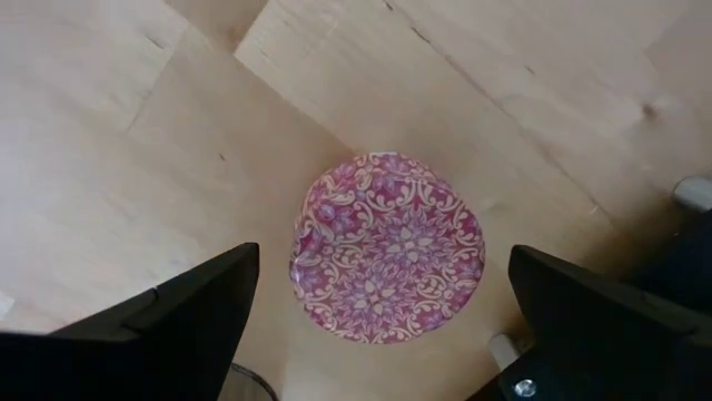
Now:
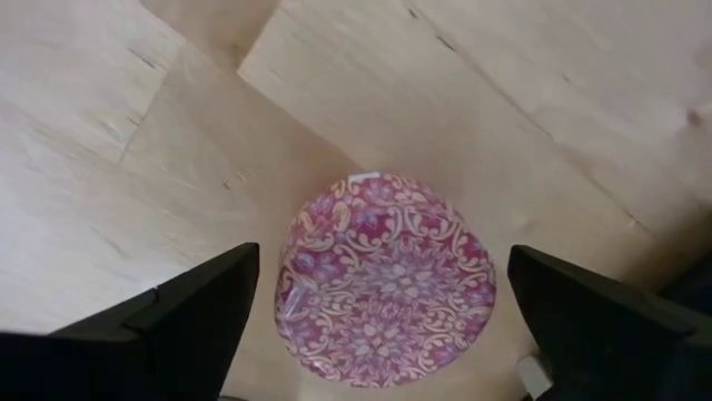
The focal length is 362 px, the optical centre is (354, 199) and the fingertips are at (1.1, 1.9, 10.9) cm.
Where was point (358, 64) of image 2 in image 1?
[341, 50]
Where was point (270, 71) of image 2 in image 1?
[264, 55]
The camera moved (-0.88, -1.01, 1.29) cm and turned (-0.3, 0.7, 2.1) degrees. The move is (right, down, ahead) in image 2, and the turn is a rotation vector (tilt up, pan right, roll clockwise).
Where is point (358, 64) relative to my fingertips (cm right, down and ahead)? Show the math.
In image 1: (341, 50)
Lens distortion: small
Without the rotation = (341, 50) rotated by (0.3, -0.7, -2.1) degrees = (331, 48)
Disparity in x = 331 − 358 = -27 px
Pixels from centre = 331 − 354 = -23 px
Depth = (focal length × move right − pixels from centre × move ahead) / disparity = (362 × (-0.88) − (-23) × 1.29) / (-27) = (-318.56 − (-29.67)) / (-27) = -288.89 / (-27) = 10.7 cm
Right of the camera = (x − centre x) × depth / focal length = (358 − 354) × 10.7 / 362 = 0.1 cm
Down from the camera = (y − centre y) × depth / focal length = (64 − 199) × 10.7 / 362 = -4.0 cm
Offset = (right, down, depth) − fingertips = (0.1, -4.0, 10.7) − (1.1, 1.9, 10.9) = (-1.0, -5.9, -0.2) cm
Would closing now pinch that exact spot? no
